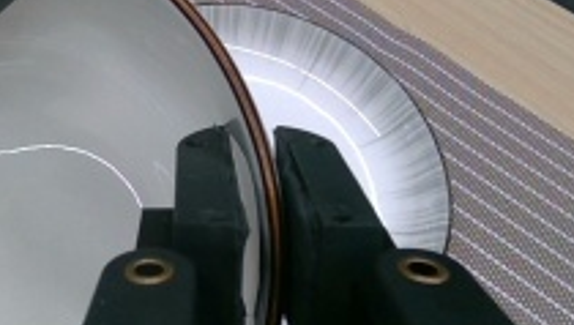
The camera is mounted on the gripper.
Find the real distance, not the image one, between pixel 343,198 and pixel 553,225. Around 27.5 centimetres.
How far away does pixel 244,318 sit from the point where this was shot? It's roughly 8.0 centimetres from the lens.
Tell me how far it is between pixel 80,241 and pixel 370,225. Best guess: 8.8 centimetres.
